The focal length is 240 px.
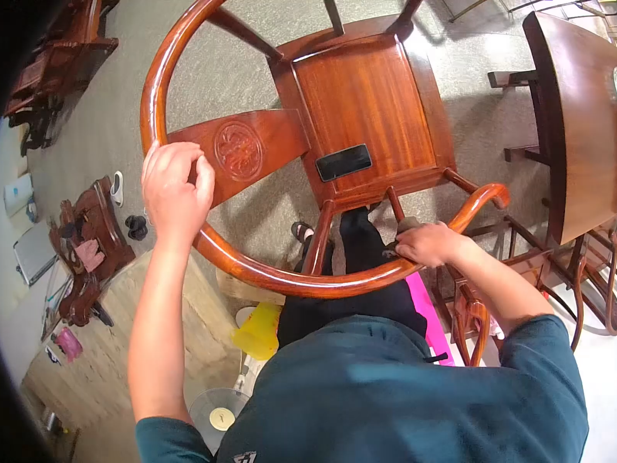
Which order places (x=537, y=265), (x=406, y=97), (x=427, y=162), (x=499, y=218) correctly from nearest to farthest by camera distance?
(x=406, y=97)
(x=427, y=162)
(x=537, y=265)
(x=499, y=218)

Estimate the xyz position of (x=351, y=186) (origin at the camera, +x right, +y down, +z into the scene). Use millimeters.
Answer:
(133, -143, 738)

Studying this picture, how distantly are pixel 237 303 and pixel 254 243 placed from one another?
1.946ft

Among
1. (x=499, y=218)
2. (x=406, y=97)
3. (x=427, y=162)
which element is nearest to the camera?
(x=406, y=97)

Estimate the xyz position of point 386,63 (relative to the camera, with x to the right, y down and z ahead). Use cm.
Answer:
(20.9, -50.2, 55.0)

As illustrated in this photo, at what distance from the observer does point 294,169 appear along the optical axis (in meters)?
1.224

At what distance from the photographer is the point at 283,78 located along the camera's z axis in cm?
62.5

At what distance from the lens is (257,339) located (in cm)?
129.4

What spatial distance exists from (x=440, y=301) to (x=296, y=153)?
1312mm

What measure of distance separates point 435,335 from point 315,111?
3.050 ft

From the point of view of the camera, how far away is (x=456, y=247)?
330 millimetres

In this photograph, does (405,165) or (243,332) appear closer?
(405,165)

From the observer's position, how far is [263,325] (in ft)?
4.234

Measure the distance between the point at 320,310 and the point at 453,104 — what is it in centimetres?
114.2

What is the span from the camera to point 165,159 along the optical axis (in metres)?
0.230

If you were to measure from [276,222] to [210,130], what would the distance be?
40.29 inches

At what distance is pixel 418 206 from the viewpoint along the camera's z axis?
1197 mm

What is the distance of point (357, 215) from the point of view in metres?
1.150

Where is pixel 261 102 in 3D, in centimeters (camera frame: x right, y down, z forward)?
(-26.4, -65.5, 107.9)

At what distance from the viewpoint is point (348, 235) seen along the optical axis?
1.008 meters

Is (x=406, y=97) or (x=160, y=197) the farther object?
(x=406, y=97)

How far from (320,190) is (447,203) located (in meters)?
0.850
